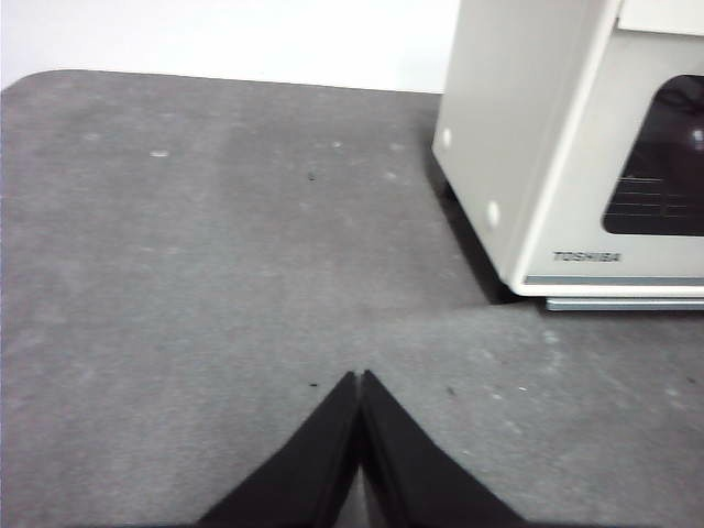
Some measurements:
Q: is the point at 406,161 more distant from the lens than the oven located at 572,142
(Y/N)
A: Y
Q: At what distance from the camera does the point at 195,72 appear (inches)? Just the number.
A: 26.7
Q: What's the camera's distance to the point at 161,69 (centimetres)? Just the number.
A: 67.3
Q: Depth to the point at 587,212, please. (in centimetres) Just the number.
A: 27.7
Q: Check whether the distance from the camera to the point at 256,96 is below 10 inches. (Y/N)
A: N
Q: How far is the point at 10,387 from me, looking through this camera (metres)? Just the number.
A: 0.249
